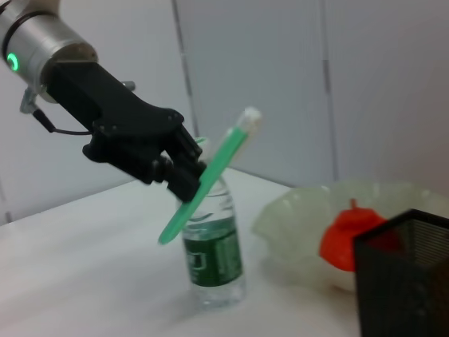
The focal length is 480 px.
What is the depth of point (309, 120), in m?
0.73
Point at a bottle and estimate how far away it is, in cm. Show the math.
Pixel: (210, 233)
Edges: (184, 247), (238, 240)
Size in pixels = √((238 - 184)² + (247 - 240)²) = 54 px
Physical size ≈ 5.7 cm
Depth = focal length · physical size / size in pixels = 480 · 5.7 / 54 = 50.7 cm
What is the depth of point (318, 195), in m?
0.63
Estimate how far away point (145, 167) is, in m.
0.37
